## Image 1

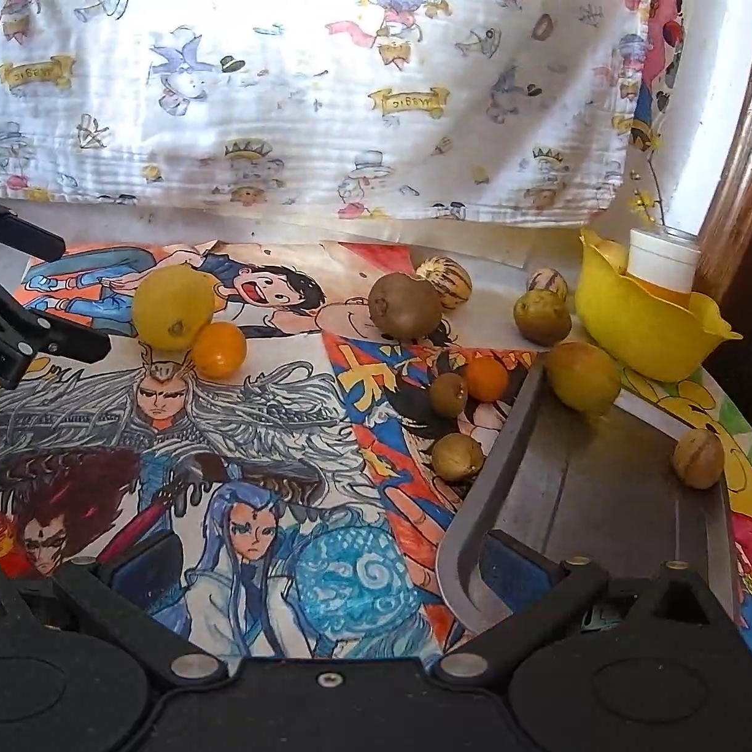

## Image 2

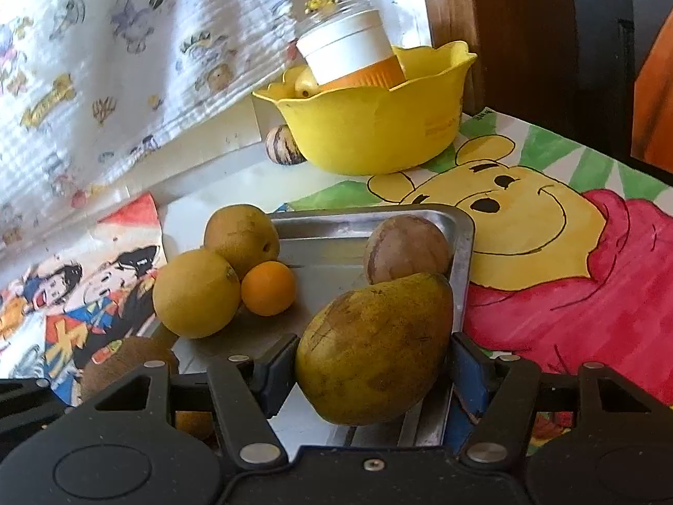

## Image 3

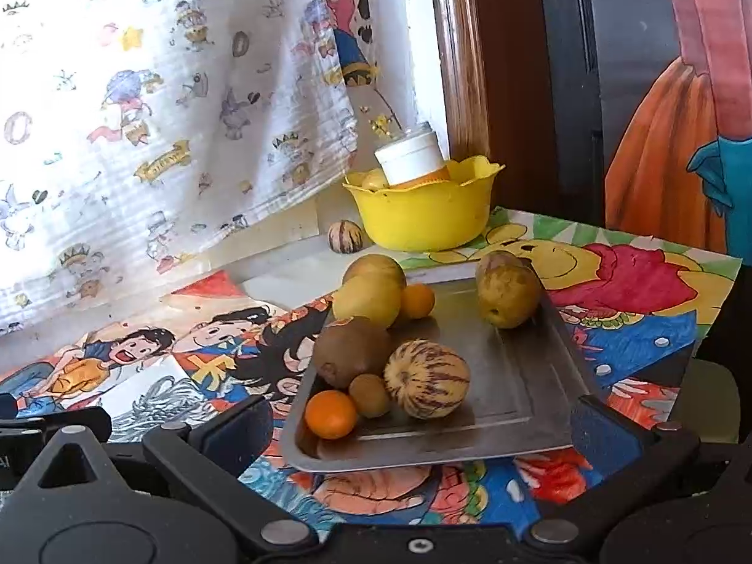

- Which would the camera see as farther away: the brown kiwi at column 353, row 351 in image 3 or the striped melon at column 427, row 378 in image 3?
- the brown kiwi
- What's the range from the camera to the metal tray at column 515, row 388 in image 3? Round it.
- approximately 31 centimetres
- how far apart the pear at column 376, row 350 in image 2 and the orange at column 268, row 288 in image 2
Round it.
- approximately 13 centimetres
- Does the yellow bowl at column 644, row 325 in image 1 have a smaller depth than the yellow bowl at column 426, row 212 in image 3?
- yes
